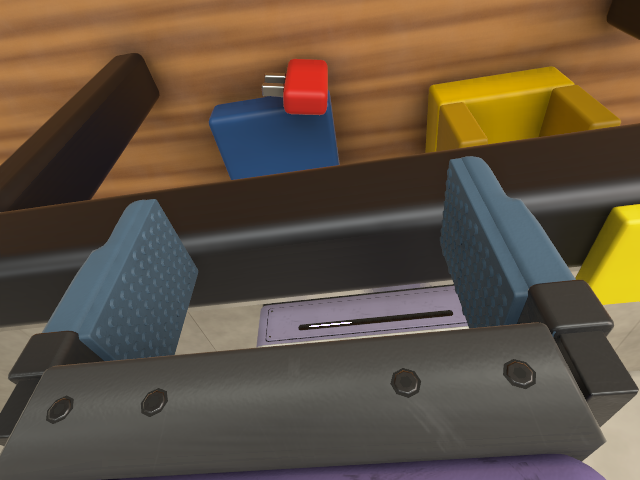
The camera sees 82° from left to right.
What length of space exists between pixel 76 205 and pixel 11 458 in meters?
0.201

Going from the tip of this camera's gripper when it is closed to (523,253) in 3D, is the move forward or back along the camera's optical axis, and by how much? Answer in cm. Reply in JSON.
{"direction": "back", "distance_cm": 4.9}

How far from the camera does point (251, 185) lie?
0.213 metres

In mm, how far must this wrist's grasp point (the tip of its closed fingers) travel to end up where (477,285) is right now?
60

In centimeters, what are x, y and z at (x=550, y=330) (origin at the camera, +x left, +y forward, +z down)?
(-4.3, 7.0, 1.7)

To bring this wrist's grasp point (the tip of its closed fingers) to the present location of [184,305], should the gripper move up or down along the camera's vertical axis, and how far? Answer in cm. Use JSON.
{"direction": "down", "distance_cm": 3.0}

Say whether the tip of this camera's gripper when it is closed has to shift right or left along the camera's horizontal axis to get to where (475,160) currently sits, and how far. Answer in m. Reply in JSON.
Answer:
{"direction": "right", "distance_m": 0.051}

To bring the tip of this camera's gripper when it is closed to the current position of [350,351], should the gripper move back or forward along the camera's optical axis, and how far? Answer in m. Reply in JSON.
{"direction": "back", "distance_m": 0.066}

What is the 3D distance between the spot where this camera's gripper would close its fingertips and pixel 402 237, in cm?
7.0

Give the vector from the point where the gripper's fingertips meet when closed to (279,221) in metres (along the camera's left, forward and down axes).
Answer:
(0.016, 0.057, -0.003)

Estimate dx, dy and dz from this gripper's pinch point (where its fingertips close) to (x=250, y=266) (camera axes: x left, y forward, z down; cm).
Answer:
(3.3, 6.6, 2.1)

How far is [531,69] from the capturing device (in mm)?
474

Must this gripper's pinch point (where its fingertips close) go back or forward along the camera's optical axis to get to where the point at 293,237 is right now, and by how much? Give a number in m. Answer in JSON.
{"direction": "forward", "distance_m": 0.054}

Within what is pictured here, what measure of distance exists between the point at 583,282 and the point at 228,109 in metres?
0.478

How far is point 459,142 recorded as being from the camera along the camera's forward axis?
388 millimetres

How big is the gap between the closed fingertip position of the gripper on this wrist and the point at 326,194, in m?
0.068

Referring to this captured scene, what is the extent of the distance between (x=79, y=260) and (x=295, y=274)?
4.53 inches

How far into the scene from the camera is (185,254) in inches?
5.41

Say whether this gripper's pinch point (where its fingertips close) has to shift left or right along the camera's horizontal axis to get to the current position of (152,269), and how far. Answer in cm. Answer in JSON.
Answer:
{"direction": "left", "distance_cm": 4.8}

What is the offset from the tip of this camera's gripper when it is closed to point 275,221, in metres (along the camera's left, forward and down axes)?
(0.018, 0.057, -0.003)
